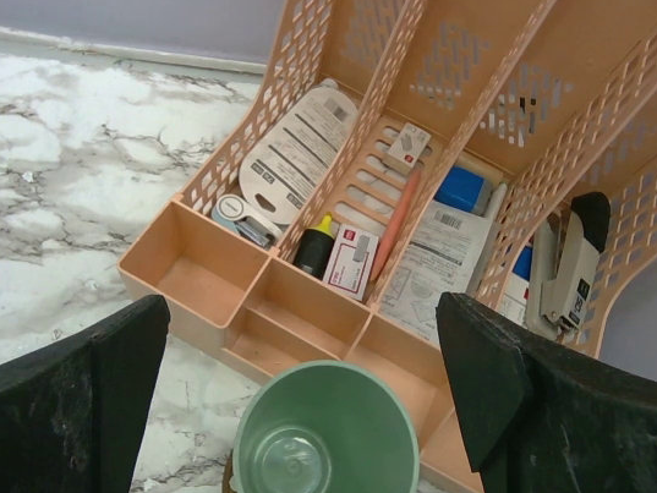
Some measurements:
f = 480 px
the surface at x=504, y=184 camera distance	19.7 in.
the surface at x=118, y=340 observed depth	4.4 in.
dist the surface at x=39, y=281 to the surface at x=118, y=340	12.8 in.
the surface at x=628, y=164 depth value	17.2 in.
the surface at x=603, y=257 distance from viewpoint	16.4 in.
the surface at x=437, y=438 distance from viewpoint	15.0 in.
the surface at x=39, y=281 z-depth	14.9 in.
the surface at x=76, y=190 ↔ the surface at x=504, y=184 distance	16.3 in.
